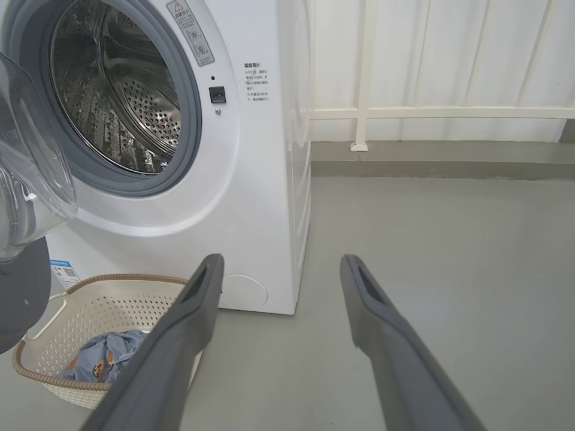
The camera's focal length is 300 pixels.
Operator: How far is the basket at (x=87, y=311) from where the picture was taken?
Robot: 57.0 centimeters
Operator: How far off is the basket at (x=87, y=311) from the surface at (x=379, y=85)?
Robot: 116.8 centimeters
Operator: Nearer to camera: the surface at (x=363, y=414), or the surface at (x=379, y=85)?
Robot: the surface at (x=363, y=414)
Operator: What distance separates the surface at (x=78, y=67) from the camera?
Robot: 59.6 centimeters
